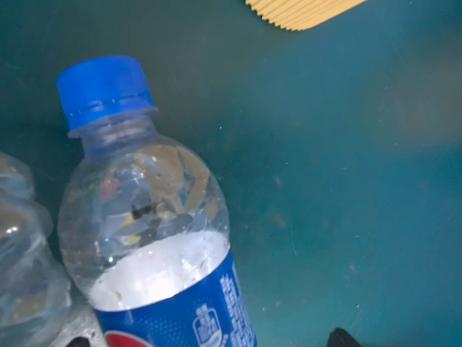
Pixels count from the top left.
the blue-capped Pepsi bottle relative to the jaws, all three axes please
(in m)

0.017 m to the left, 0.041 m up, 0.011 m forward

